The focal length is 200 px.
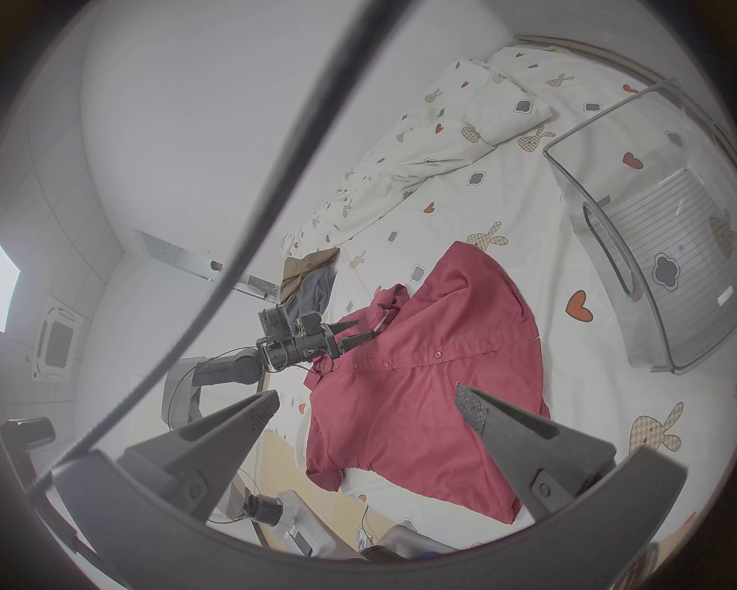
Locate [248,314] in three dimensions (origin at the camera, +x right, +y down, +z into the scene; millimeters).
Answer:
(-2104, 336, 3159)

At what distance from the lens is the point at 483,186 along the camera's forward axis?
14.26 inches

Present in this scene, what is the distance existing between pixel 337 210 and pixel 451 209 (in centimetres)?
61.7

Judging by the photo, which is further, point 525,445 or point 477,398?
point 477,398

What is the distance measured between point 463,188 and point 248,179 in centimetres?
142.7

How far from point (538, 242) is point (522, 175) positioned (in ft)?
0.527

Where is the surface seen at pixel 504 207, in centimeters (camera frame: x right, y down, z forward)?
(25.6, -16.5, 31.0)

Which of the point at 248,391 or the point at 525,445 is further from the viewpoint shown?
the point at 248,391

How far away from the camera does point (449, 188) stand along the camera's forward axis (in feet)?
1.472

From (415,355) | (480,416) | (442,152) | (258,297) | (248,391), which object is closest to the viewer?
(480,416)

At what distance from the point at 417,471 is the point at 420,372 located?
17.5 cm

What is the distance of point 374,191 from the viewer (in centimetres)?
65.6

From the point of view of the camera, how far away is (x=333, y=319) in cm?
70.7

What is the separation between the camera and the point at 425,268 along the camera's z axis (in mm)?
434

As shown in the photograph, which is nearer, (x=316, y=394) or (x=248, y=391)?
(x=316, y=394)

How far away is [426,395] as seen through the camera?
31.7cm

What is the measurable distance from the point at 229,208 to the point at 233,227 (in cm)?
24.2

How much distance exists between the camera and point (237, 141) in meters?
0.908

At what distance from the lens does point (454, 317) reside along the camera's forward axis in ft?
0.988

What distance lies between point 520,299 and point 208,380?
60.2 cm

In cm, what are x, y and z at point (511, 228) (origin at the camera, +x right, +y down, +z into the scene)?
(24.8, -11.6, 28.9)

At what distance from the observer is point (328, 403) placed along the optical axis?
508mm

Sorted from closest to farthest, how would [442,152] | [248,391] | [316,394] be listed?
[442,152] < [316,394] < [248,391]
